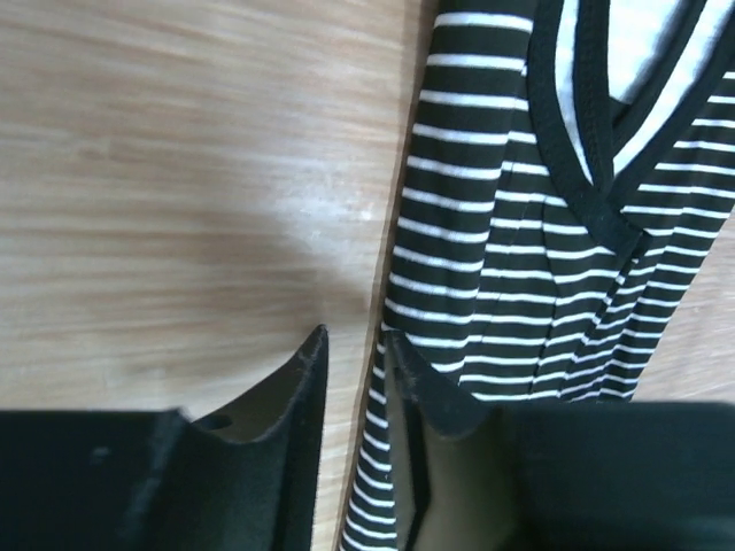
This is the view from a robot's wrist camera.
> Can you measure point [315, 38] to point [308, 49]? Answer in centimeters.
0.3 cm.
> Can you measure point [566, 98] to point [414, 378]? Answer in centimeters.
11.6 cm.
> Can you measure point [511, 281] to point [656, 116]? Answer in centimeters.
9.4 cm.
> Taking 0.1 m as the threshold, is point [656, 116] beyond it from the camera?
Yes.
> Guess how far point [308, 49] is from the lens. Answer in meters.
0.115 m.
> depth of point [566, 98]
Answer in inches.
6.0 in.
